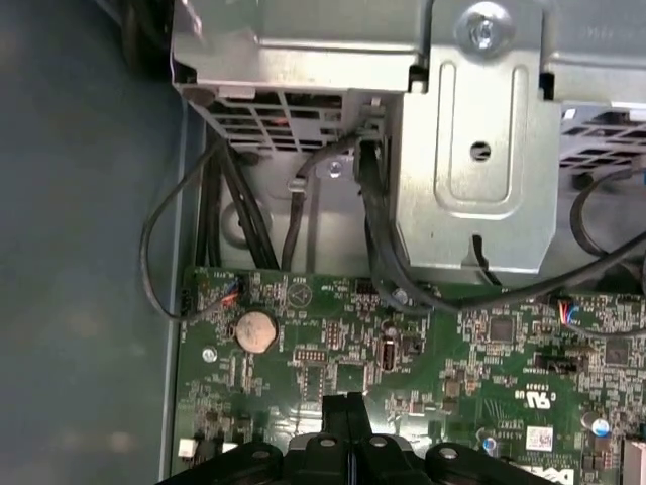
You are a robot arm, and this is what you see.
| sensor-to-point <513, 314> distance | 200 millimeters |
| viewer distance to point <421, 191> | 121 millimeters |
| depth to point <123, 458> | 160 millimeters |
